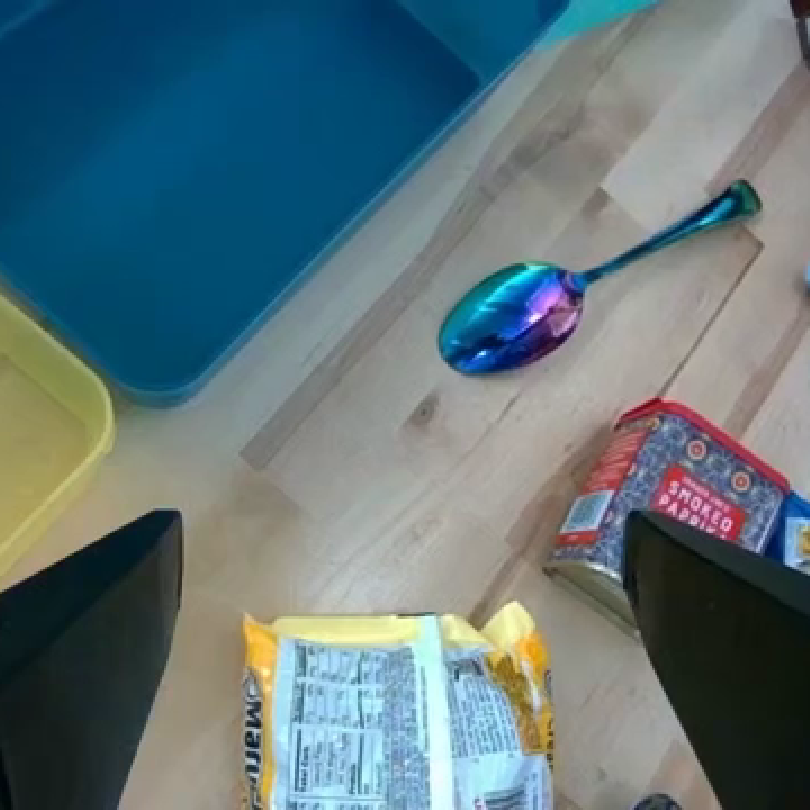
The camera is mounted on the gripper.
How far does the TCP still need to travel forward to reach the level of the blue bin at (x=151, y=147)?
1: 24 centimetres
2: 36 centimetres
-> 1
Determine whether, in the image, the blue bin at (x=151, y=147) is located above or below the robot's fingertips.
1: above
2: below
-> 1
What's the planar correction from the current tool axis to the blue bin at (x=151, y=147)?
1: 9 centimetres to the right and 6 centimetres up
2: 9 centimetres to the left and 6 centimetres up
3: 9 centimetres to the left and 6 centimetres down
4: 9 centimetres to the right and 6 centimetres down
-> 2
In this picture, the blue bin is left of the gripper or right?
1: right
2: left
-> 2
